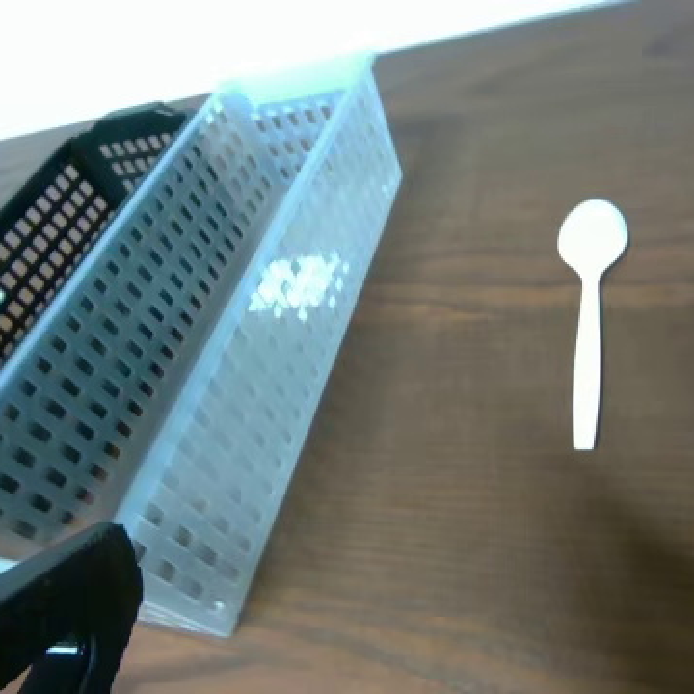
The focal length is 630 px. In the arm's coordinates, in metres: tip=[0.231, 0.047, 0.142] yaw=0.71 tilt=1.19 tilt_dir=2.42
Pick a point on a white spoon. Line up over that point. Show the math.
White spoon: at (594, 228)
Going straight down, the gripper lands: below the picture
Error right in the picture ~ 0.052 m
Error up in the picture ~ 0.248 m
Picture right, in the arm's axes = (cos(yaw), sin(yaw)) = (cos(0.71), sin(0.71)) = (0.758, 0.652)
Picture up, in the arm's axes = (-sin(yaw), cos(yaw)) = (-0.652, 0.758)
Move = error right * picture right + error up * picture up = 0.052 * (0.758, 0.652) + 0.248 * (-0.652, 0.758) = (-0.122, 0.222) m
Goal = tip + move = (0.231, 0.047) + (-0.122, 0.222) = (0.109, 0.269) m
Distance to move = sqrt((-0.122)**2 + 0.222**2) = 0.253 m
Lined up already (within 0.02 m)? 0.253 >= 0.02, so no
